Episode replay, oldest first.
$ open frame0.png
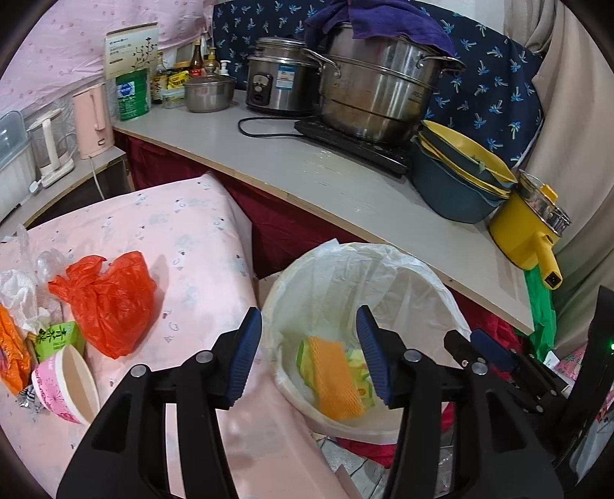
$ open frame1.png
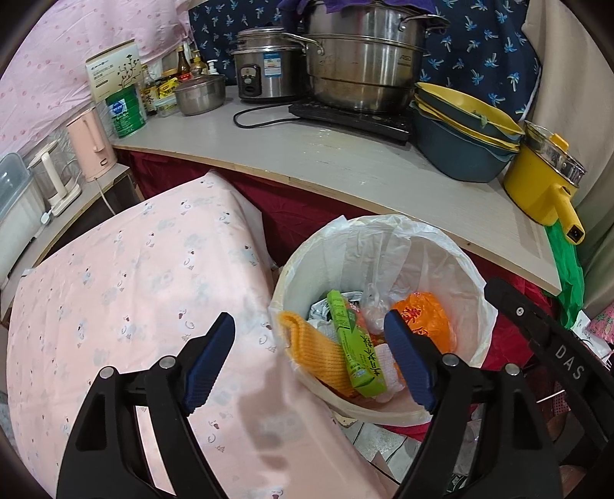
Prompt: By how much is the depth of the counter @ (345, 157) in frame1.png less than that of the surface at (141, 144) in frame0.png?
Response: 0.154 m.

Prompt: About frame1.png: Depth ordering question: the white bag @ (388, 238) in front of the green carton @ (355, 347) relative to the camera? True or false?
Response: False.

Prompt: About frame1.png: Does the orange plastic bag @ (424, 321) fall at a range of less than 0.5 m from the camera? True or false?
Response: True.

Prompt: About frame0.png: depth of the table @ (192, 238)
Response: Roughly 0.297 m.

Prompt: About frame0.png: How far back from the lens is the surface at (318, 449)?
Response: Roughly 0.162 m.

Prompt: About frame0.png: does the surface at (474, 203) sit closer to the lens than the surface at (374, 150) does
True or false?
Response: True.

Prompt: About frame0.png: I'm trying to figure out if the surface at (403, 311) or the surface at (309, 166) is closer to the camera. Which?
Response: The surface at (403, 311).

